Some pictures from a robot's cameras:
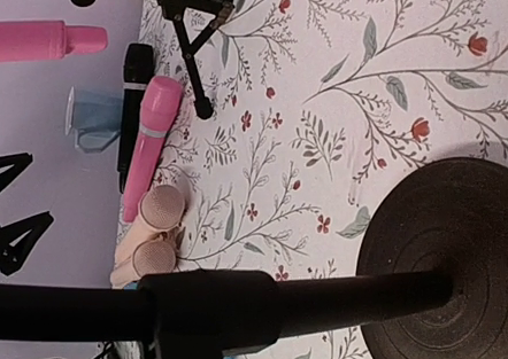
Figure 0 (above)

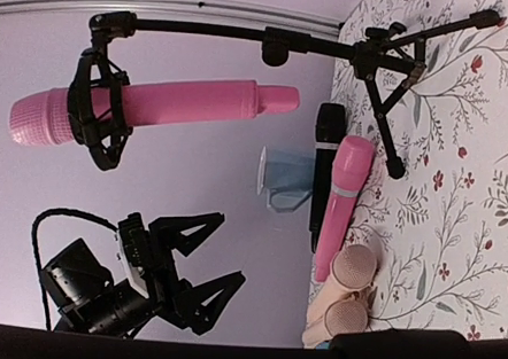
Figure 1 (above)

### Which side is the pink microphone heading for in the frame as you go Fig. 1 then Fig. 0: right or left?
left

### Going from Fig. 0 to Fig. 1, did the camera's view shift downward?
no

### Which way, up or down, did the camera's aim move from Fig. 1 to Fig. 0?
down

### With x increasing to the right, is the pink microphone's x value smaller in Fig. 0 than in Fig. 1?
yes

